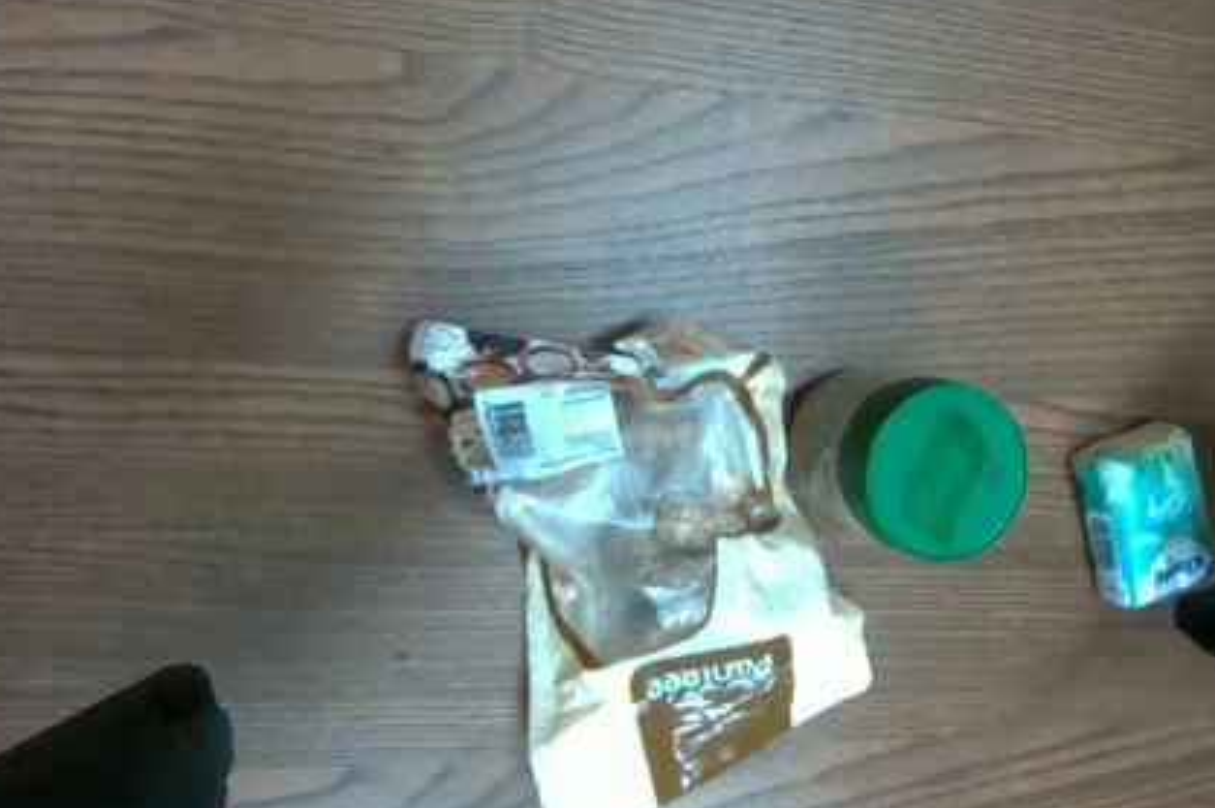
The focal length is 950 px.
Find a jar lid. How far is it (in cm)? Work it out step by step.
Position in the image: (931, 449)
Opposite edges: (846, 431), (1021, 501)
Size in the image = sqrt((1021 - 846)^2 + (501 - 431)^2) = 188 px
Real size ≈ 7.1 cm
Distance = focal length * real size / size in the image = 950 * 7.1 / 188 = 35.9 cm
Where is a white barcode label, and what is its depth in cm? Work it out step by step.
Position in the image: (545, 419)
Opposite edges: (487, 439), (616, 414)
Size in the image = sqrt((616 - 487)^2 + (439 - 414)^2) = 131 px
Real size ≈ 4.8 cm
Distance = focal length * real size / size in the image = 950 * 4.8 / 131 = 34.8 cm
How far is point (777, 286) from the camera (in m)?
0.408
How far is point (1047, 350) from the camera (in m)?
0.443
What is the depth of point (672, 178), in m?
0.393
